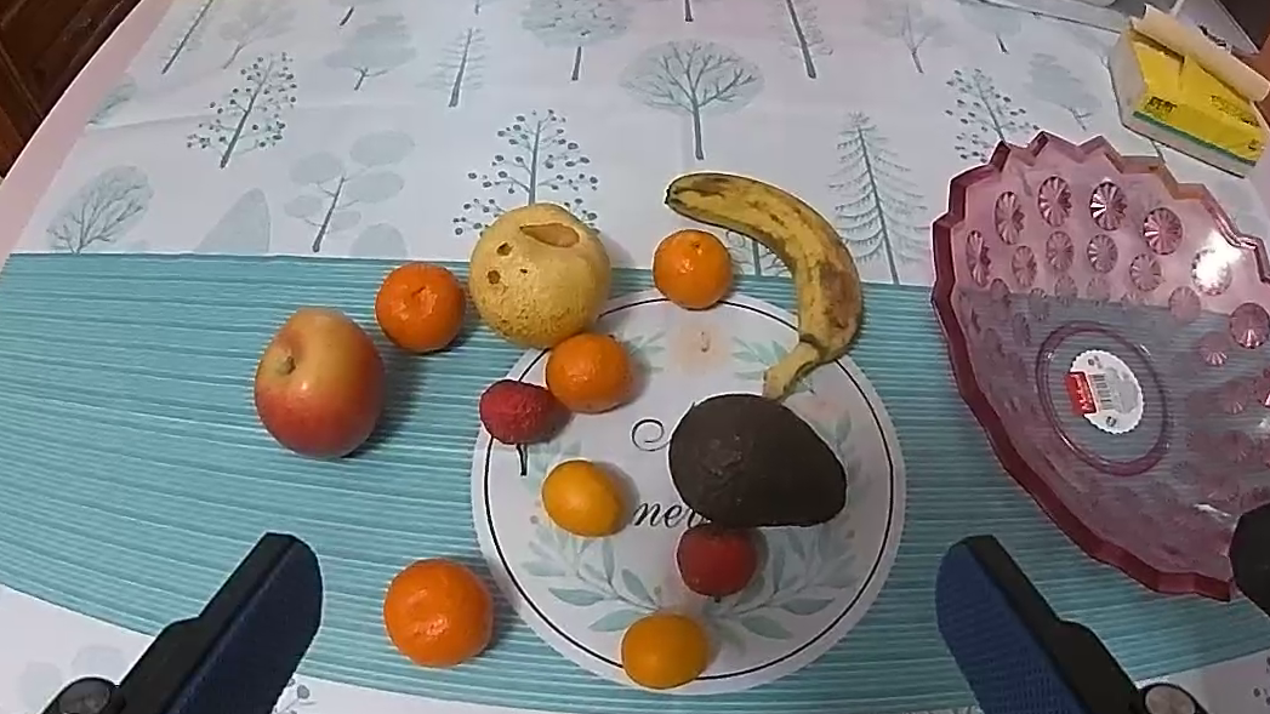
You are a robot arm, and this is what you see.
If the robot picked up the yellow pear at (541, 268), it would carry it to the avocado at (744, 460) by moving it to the right in the frame.
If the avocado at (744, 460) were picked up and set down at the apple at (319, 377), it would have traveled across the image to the left.
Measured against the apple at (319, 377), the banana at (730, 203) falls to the right in the image.
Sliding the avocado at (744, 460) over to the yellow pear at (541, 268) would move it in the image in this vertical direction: up.
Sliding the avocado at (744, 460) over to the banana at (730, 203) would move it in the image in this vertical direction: up.
